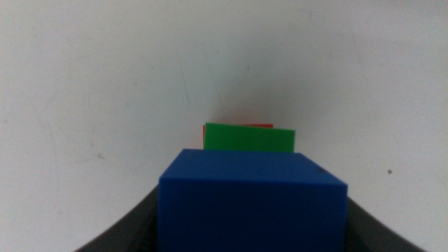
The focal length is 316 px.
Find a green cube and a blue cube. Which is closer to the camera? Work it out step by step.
Green cube: pixel (248, 137), depth ≈ 17.8 cm
Blue cube: pixel (252, 204), depth ≈ 9.4 cm
Compare the depths: 9.4 < 17.8
Closer: blue cube
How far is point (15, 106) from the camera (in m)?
0.258
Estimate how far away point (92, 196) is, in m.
0.256
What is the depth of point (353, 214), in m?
0.093
